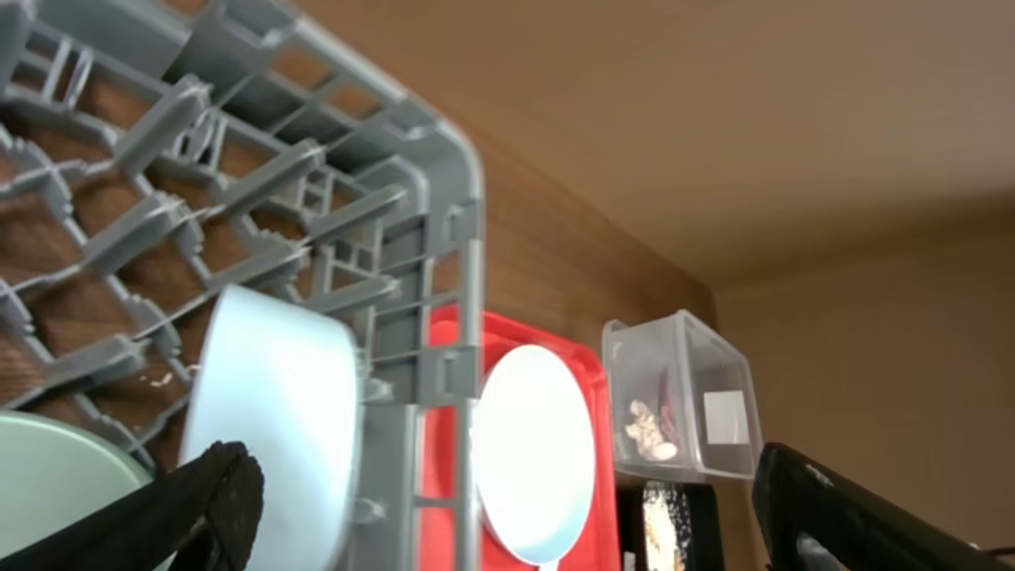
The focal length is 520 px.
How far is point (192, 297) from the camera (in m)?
0.27
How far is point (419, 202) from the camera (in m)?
0.34
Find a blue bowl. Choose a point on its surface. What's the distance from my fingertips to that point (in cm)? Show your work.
Where the fingertips would meet: at (503, 469), depth: about 9.5 cm
Blue bowl: at (271, 429), depth: about 15.8 cm
Forward = object depth - fingertip depth = 15.8 - 9.5 = 6.3 cm
Right of the fingertips: about -7.2 cm
Down from the fingertips: about 1.0 cm
Straight-line distance = sqrt(forward^2 + right^2 + down^2) = sqrt(6.3^2 + (-7.2)^2 + 1.0^2) = 9.6 cm
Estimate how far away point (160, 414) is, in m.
0.24
